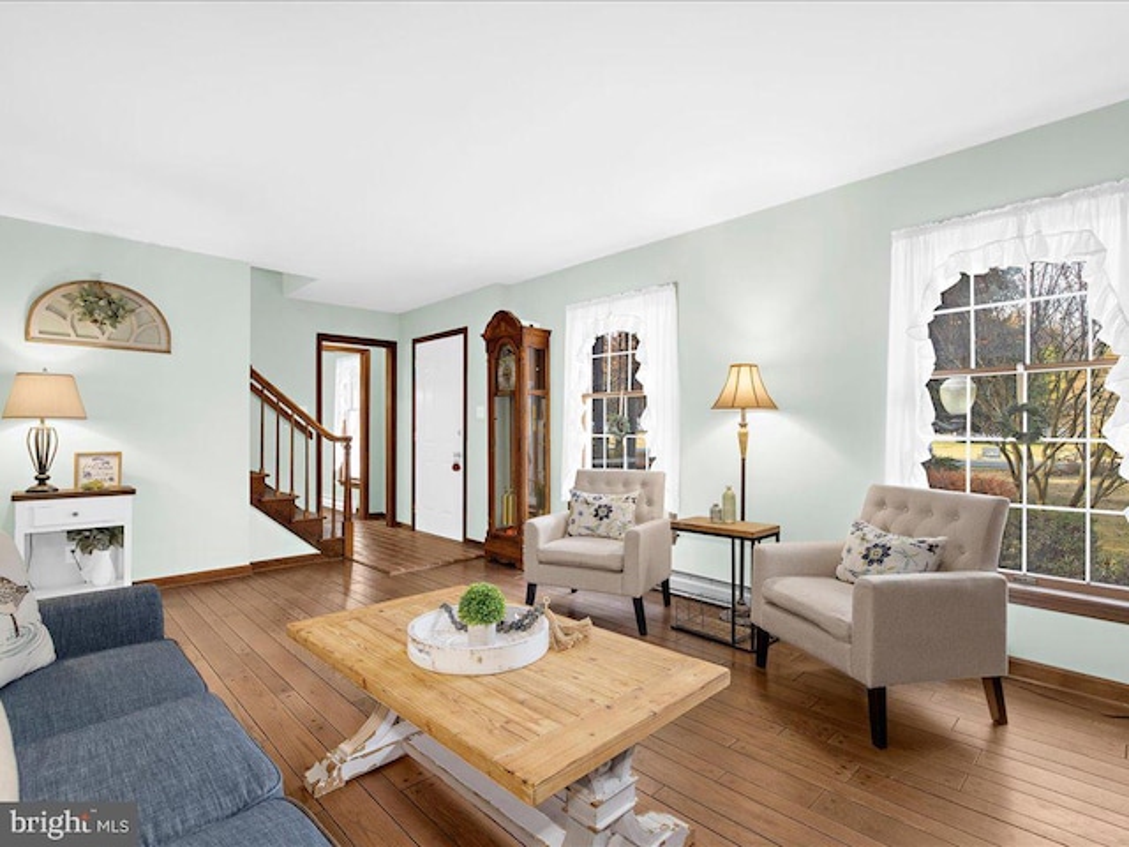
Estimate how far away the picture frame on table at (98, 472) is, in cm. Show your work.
Edges: (74, 470), (122, 470)
Real size ≈ 33.4 cm
Size in the image = 122 - 74 = 48 px
Focal length ≈ 600 px
Distance = focal length · real size / size in the image = 600 · 33.4 / 48 = 417.5 cm
